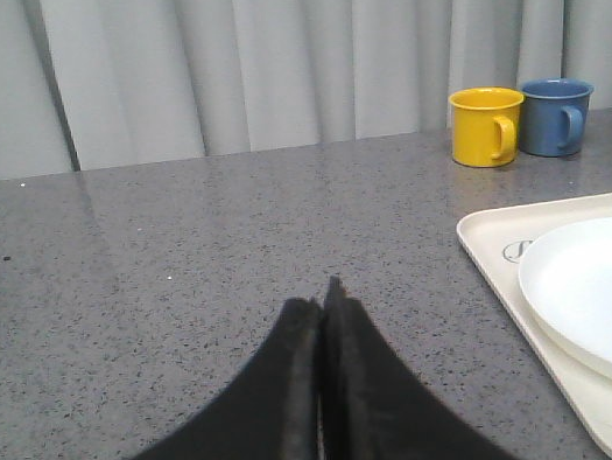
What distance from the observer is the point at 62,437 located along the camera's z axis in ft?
1.089

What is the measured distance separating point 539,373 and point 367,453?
0.988ft

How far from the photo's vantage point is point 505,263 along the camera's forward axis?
0.438 metres

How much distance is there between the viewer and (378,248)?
1.586ft

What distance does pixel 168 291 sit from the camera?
0.455 m

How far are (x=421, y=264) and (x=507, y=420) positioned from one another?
0.164m

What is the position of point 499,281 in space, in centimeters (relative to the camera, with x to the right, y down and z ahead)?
(14.2, 3.8, 41.8)

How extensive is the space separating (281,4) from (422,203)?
0.287 m

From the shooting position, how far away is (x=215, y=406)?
0.078 m

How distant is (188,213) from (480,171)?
31.1 centimetres

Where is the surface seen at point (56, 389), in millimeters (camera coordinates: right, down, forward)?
(-155, 99, 368)

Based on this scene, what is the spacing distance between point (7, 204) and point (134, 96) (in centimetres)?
18.3

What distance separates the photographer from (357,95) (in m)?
0.708

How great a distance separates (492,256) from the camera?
1.477ft

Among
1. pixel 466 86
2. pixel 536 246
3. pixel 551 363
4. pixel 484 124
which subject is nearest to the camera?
pixel 551 363

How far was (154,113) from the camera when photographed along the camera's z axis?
689mm

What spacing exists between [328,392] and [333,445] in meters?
0.011

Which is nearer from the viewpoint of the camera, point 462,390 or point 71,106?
point 462,390

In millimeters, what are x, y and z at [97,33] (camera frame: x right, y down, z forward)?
(-231, -218, 639)

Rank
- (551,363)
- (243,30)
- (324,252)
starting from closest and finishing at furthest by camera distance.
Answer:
(551,363) → (324,252) → (243,30)

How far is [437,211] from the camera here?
1.745 feet

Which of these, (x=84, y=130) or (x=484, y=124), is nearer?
(x=484, y=124)

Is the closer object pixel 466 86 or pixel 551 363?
pixel 551 363
